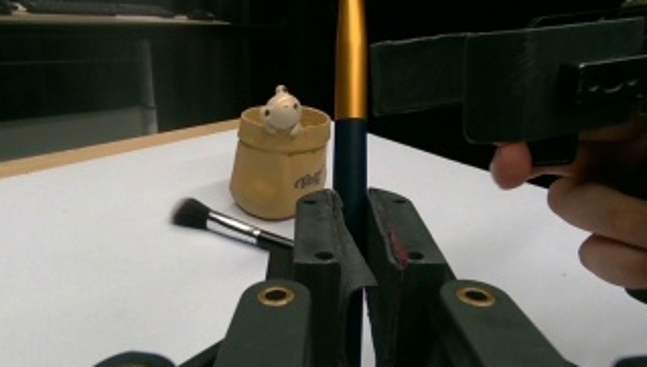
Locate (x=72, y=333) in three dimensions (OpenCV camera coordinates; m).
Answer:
(-0.136, 0.081, 0.228)

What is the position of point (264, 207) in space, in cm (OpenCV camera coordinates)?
(-4.8, 2.0, 35.4)

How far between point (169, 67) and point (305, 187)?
1780mm

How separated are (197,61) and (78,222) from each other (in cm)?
192.5

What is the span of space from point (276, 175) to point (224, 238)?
6.3 centimetres

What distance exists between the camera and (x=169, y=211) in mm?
364

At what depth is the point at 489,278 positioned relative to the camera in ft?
1.03

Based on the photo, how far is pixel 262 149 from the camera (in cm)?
34.1

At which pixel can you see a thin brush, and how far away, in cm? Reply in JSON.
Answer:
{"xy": [349, 55], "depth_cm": 9.4}

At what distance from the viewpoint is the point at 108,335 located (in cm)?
22.9

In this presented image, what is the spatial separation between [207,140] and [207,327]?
33.6 centimetres

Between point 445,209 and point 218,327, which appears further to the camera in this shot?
point 445,209

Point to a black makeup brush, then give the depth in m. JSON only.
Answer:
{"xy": [216, 219], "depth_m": 0.334}

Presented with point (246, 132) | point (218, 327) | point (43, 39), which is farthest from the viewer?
point (43, 39)

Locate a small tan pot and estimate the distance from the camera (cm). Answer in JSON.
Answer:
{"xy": [280, 167], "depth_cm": 34.3}

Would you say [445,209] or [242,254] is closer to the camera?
[242,254]

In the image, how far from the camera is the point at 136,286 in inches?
10.61

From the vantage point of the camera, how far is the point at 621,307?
296 millimetres

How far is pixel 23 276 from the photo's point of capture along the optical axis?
267mm

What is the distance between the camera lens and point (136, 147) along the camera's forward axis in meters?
0.56
